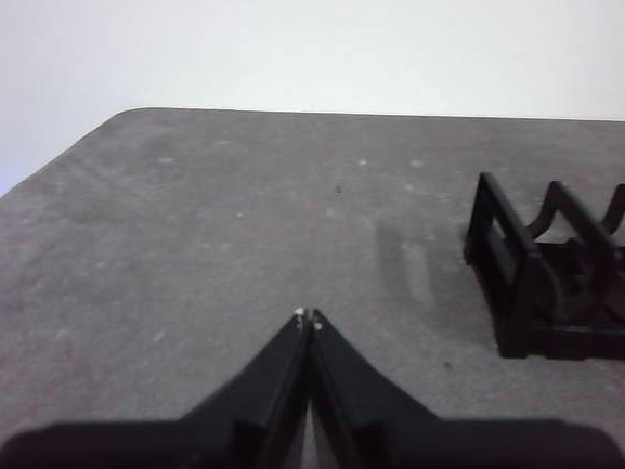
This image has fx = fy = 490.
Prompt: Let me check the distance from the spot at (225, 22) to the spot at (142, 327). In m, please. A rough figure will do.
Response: approximately 0.53 meters

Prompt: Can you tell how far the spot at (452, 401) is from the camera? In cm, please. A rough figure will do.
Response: approximately 28 centimeters

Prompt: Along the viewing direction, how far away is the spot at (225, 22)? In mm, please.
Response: approximately 709 millimeters

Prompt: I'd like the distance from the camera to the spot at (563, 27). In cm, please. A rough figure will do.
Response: approximately 69 centimeters

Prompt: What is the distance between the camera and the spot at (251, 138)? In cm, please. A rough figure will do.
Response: approximately 66 centimeters

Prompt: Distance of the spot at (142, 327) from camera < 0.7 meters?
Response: yes

